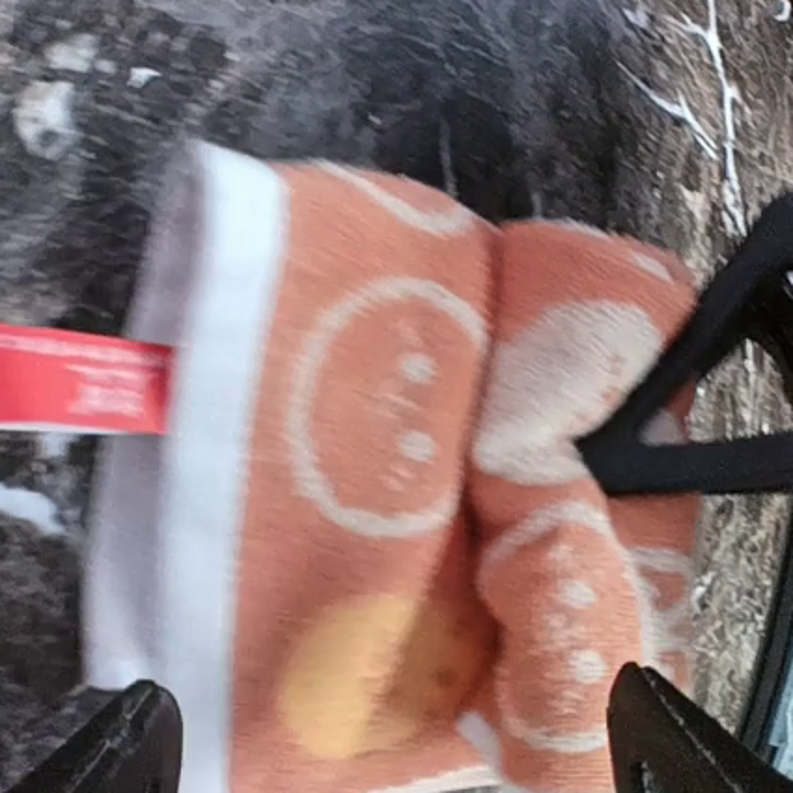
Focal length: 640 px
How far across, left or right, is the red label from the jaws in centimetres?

left 5.5 centimeters

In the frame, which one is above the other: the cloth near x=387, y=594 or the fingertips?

the cloth near x=387, y=594

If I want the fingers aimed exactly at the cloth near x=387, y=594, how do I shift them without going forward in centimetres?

left 0.2 centimeters, up 0.2 centimeters

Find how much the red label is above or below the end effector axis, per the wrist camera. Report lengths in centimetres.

up 5.2 centimeters

